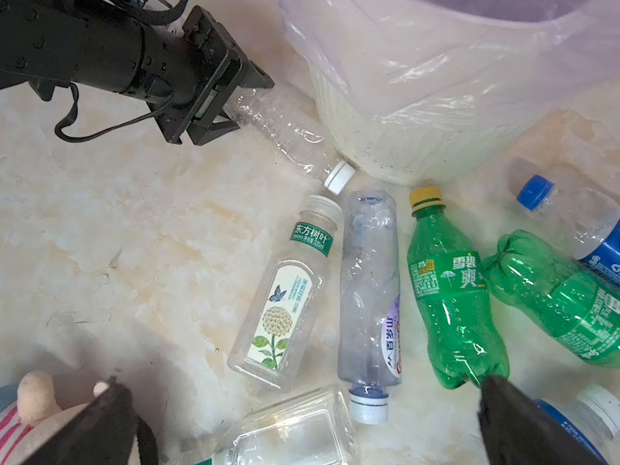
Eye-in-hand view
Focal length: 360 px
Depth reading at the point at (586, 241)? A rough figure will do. Its depth is about 319 mm.
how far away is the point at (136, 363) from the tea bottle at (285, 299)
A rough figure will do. Just about 175 mm.
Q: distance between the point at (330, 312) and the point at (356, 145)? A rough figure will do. 154 mm or so.
